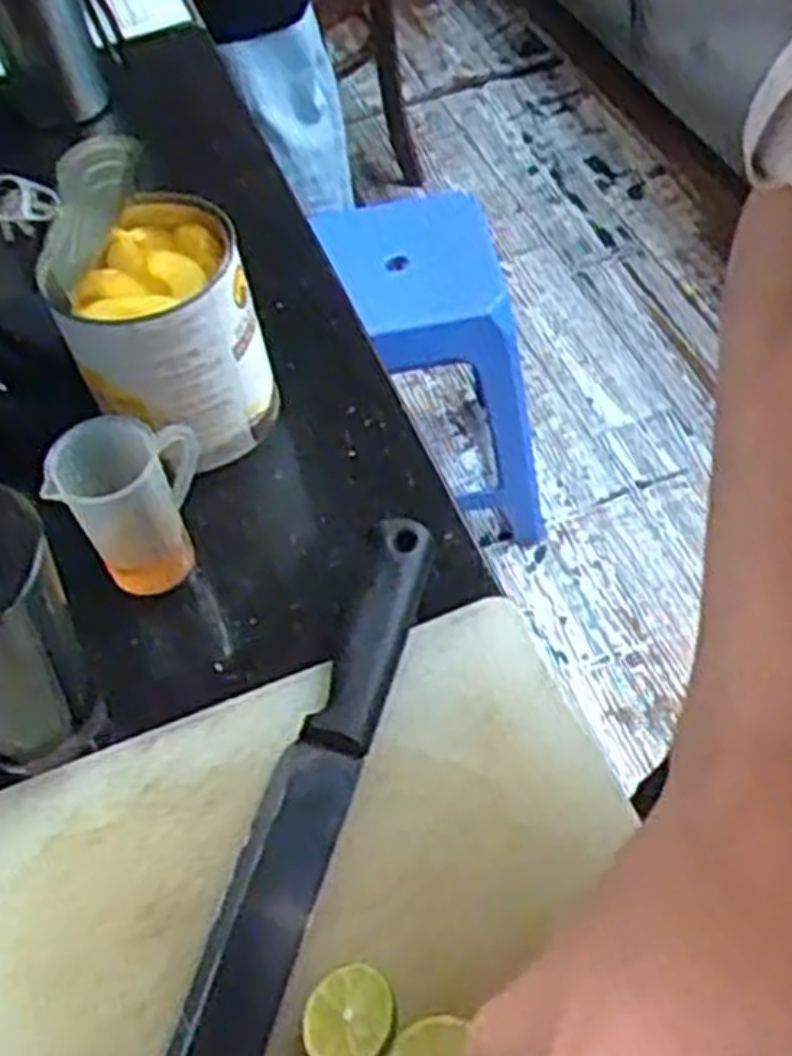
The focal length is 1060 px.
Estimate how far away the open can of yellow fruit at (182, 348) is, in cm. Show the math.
Endpoints: (78, 143), (237, 461)
True span ≈ 18.7 cm
Span in pixels = sqrt((237 - 78)^2 + (461 - 143)^2) = 356 px
Distance from the camera = focal length * true span / span in pixels = 1060 * 18.7 / 356 = 55.7 cm
